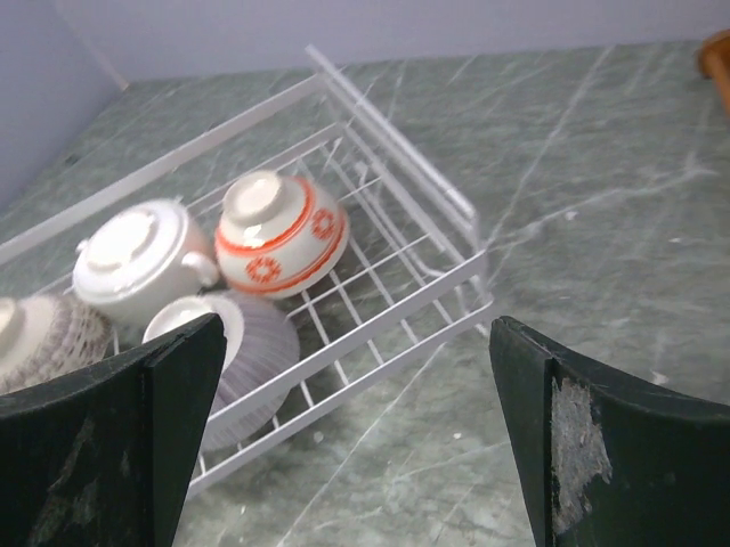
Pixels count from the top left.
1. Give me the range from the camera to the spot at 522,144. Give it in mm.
439 millimetres
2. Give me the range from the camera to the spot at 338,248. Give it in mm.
349 millimetres
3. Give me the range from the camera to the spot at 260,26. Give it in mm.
629 millimetres
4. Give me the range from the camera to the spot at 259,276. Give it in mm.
332 millimetres
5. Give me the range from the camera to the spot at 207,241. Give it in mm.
377 millimetres
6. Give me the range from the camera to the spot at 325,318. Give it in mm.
381 millimetres
